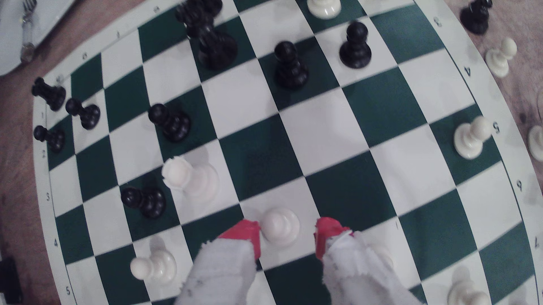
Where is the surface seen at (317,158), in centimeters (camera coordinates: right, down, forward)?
(1.6, -0.1, 17.7)

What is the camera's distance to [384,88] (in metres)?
0.179

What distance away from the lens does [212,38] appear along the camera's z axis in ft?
0.582

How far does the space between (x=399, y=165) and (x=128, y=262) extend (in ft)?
0.530

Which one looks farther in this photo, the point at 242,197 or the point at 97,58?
the point at 97,58

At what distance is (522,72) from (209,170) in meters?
0.206

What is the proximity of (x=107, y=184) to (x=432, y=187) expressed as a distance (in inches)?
7.43

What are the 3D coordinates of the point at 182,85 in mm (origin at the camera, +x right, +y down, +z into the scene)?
(-62, -45, 198)

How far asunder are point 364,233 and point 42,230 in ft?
0.744

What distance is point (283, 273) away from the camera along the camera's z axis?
165 mm

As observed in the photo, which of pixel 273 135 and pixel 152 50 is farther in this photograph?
pixel 152 50

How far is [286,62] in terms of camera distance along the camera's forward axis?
0.547 feet

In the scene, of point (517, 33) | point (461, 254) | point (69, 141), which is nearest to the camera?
point (461, 254)

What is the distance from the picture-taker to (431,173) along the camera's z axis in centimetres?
16.6

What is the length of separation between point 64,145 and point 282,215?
0.170m

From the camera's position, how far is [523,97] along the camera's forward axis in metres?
0.166

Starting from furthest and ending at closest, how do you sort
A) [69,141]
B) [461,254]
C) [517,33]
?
1. [69,141]
2. [517,33]
3. [461,254]

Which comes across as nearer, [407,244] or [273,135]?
[407,244]

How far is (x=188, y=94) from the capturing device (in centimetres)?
19.6

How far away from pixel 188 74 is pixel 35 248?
0.608 ft

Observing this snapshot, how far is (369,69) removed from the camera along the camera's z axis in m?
0.183

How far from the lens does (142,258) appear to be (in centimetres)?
15.3

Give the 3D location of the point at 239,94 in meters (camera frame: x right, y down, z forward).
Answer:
(-0.025, -0.036, 0.191)
